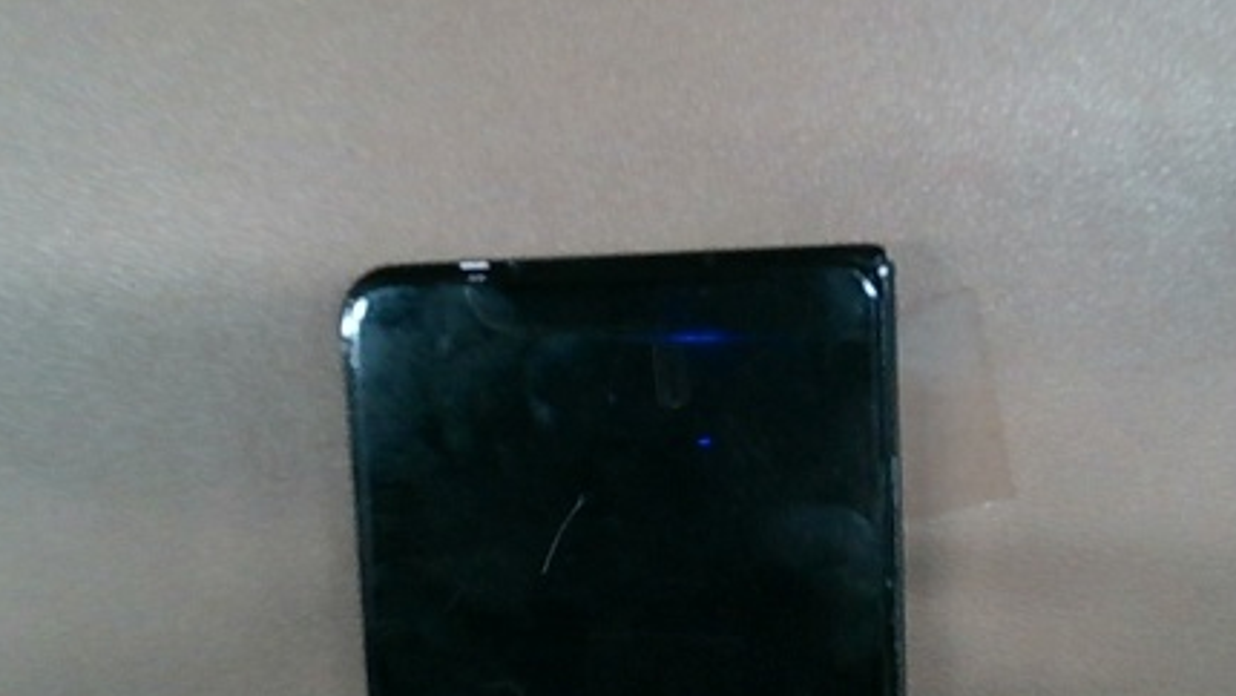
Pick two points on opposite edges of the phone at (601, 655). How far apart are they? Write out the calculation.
Actual size ≈ 6.9 cm
Edge pixels: (370, 662), (901, 646)
Size in the image = √((901 − 370)² + (662 − 646)²) = 531 px
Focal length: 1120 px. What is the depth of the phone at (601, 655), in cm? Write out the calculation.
Depth = focal length × actual size ÷ size in the image = 1120 × 6.9 ÷ 531 = 14.6 cm
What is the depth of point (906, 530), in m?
0.151
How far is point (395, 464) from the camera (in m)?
0.143
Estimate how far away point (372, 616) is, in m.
0.145
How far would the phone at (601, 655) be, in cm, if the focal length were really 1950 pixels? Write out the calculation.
Depth = focal length × actual size ÷ size in the image = 1950 × 6.9 ÷ 531 = 25.3 cm
